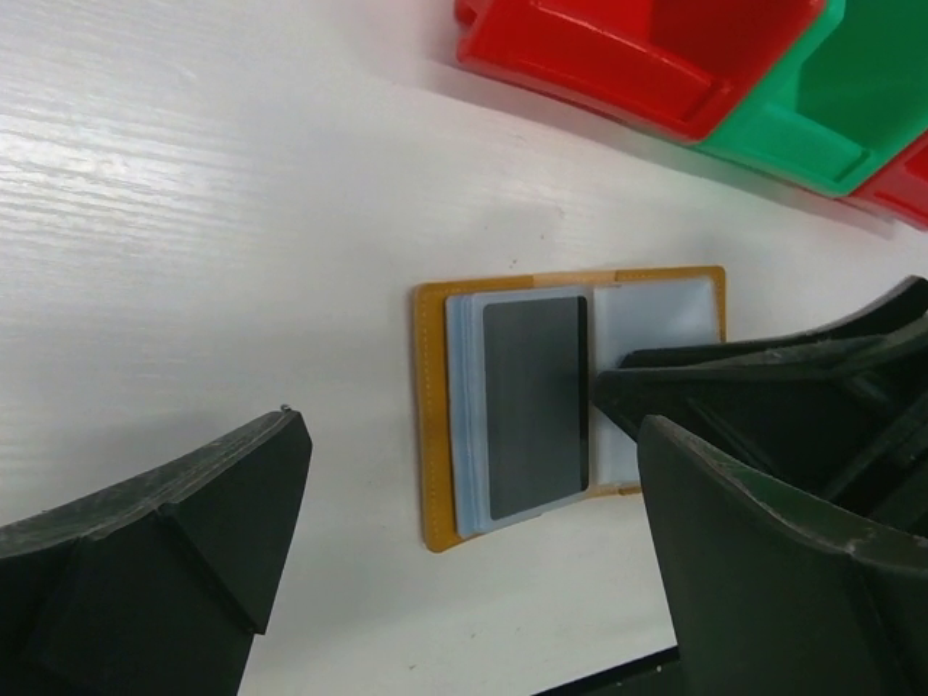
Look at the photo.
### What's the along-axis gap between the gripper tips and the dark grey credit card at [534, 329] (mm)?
approximately 86 mm

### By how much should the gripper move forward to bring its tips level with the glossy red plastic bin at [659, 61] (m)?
approximately 0.147 m

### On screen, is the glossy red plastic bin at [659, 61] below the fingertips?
no

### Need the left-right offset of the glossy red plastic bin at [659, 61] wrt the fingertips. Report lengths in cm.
right: 6.5 cm

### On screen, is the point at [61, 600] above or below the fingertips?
below

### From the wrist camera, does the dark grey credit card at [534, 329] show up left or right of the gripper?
right

